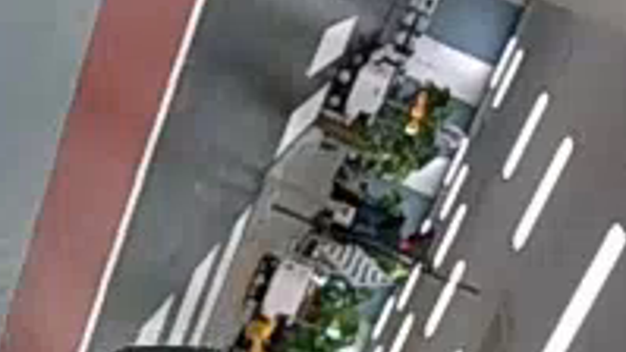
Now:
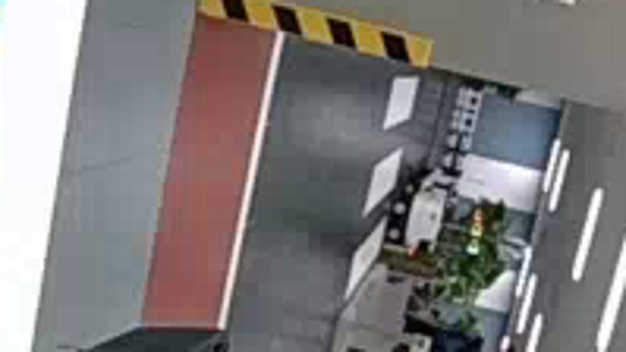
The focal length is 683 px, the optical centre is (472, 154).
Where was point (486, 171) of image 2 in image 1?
[437, 55]
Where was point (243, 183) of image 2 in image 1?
[186, 20]
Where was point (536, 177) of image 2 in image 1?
[486, 71]
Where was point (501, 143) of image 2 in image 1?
[458, 30]
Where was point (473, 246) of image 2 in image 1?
[411, 127]
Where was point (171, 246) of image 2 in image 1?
[101, 71]
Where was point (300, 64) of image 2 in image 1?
out of view
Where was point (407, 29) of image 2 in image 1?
out of view
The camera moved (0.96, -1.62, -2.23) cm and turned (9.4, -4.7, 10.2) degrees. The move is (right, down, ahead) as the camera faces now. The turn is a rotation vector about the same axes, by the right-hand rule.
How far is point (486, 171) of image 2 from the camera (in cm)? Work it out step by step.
In image 1: (437, 55)
Lens distortion: small
With the camera's turn undone = (437, 55) rotated by (-9.4, 4.7, -10.2) degrees = (486, 170)
Parallax in y = 170 - 171 = -1 px, too small to triangulate
Depth by eye: about 1249.1 cm
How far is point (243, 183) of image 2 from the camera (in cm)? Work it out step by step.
In image 1: (186, 20)
Lens distortion: small
With the camera's turn undone = (186, 20) rotated by (-9.4, 4.7, -10.2) degrees = (244, 181)
Parallax in y = 181 - 183 = -2 px, too small to triangulate
Depth by eye: about 336.2 cm
